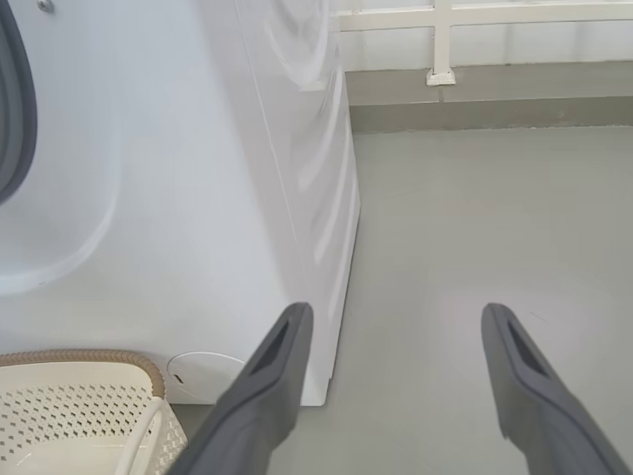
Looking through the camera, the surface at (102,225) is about 37.0 centimeters away.
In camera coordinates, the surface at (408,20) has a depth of 108.7 centimeters.
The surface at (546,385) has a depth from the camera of 7.5 centimeters.
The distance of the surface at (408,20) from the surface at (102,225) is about 97.5 centimeters.
